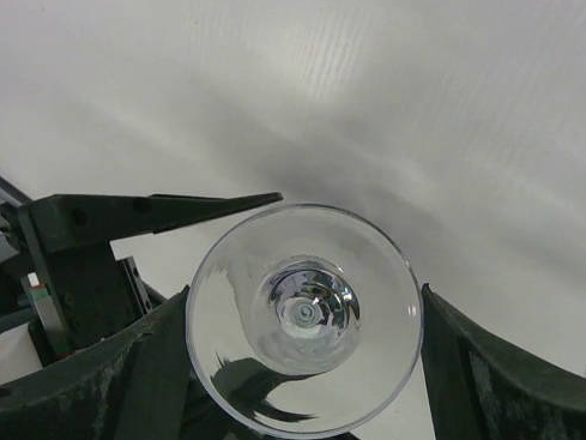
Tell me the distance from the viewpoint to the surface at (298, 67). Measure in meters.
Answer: 0.291 m
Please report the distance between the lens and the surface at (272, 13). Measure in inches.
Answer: 11.2 in
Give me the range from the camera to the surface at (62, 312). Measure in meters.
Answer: 0.189 m
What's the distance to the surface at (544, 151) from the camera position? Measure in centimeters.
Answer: 23.1 cm
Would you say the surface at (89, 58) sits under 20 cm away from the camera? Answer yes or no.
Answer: no
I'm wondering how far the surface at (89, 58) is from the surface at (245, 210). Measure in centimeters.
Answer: 23.4 cm
